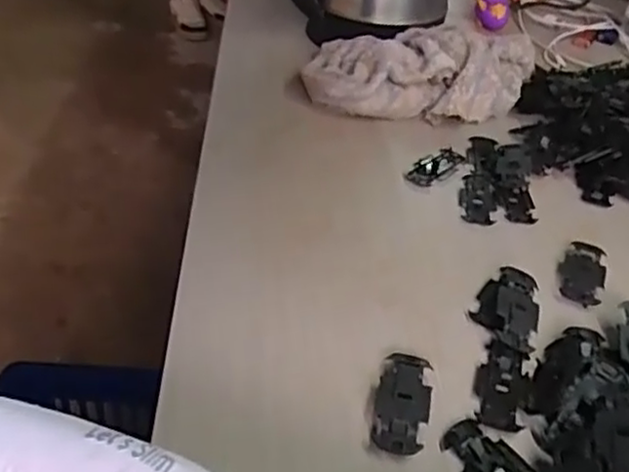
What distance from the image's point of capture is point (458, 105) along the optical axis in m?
0.63

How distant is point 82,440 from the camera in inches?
11.44

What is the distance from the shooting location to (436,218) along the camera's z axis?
52.5cm

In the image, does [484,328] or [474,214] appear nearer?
[484,328]

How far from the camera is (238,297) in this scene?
443mm

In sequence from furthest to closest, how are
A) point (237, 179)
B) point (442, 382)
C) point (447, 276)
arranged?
point (237, 179) → point (447, 276) → point (442, 382)

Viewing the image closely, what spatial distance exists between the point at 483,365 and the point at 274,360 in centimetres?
12.5

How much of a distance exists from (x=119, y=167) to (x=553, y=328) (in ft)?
4.92

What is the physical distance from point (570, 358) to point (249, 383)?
0.621ft

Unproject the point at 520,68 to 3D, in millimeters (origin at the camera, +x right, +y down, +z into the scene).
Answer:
(207, -168, 662)

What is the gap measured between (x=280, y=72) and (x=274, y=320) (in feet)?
1.08

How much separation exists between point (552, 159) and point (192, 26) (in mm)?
1754

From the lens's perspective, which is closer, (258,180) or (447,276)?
(447,276)

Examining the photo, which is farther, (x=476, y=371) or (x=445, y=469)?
(x=476, y=371)

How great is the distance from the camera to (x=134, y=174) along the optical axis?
174.0 cm

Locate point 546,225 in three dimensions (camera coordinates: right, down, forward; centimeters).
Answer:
(18.3, -0.8, 52.5)

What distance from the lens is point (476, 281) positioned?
0.47 meters

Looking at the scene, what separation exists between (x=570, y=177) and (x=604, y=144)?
3.9cm

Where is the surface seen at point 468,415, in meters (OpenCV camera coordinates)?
(0.086, 0.100, 0.385)

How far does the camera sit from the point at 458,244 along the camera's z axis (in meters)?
0.50

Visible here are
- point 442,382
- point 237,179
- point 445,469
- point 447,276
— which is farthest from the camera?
point 237,179

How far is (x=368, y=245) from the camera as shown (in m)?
0.49

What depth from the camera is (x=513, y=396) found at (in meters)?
0.40
